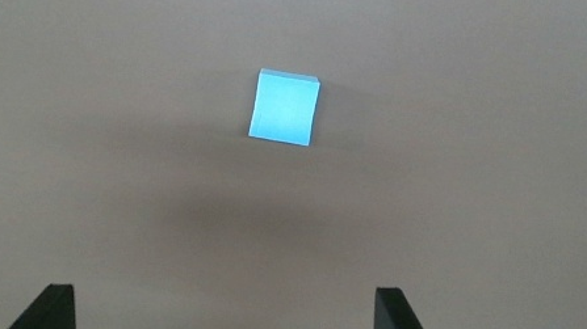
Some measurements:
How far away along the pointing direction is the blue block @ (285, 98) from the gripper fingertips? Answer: 0.333 m
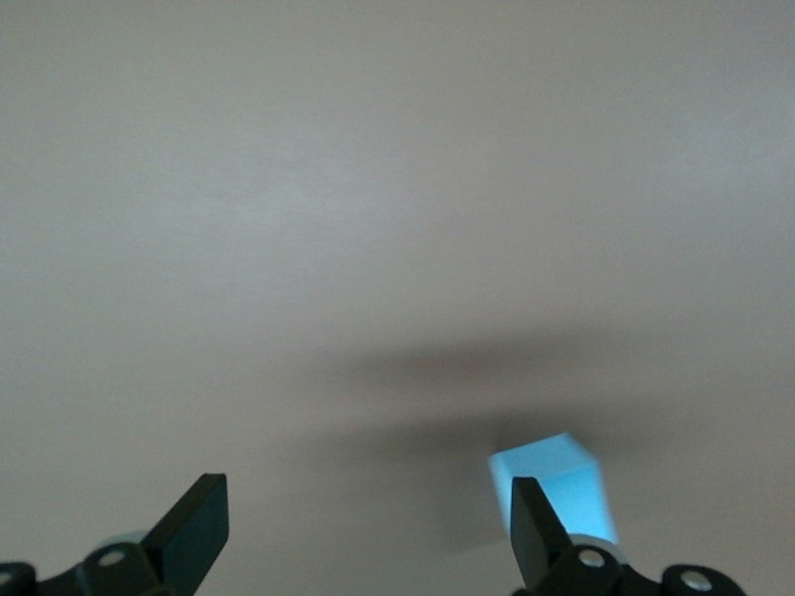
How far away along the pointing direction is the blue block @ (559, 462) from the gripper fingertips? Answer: 0.171 m
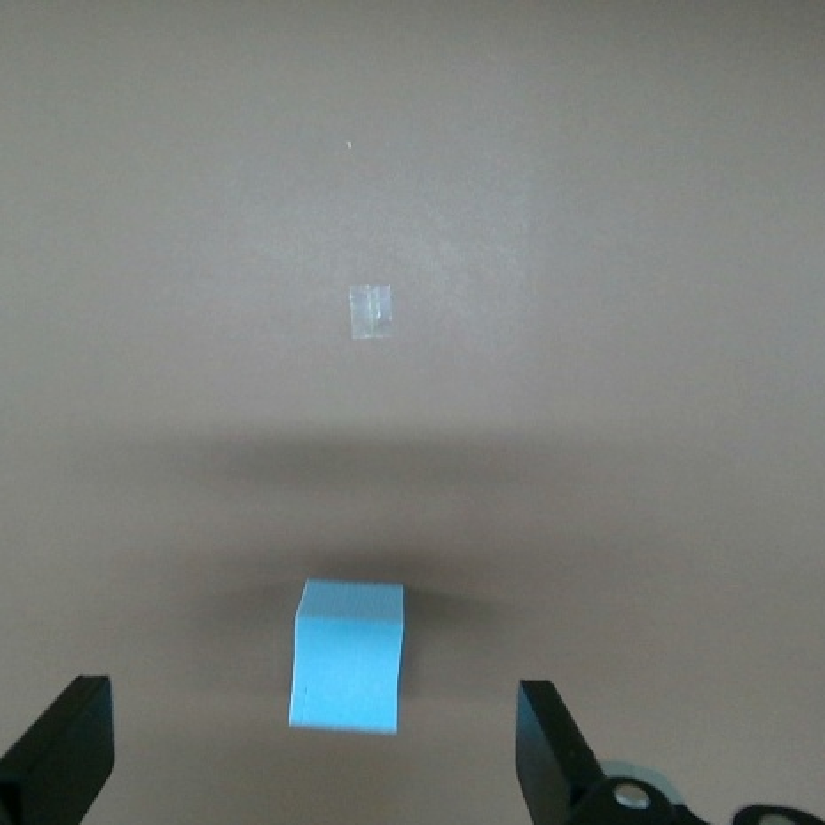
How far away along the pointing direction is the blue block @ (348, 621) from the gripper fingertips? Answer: 0.188 m
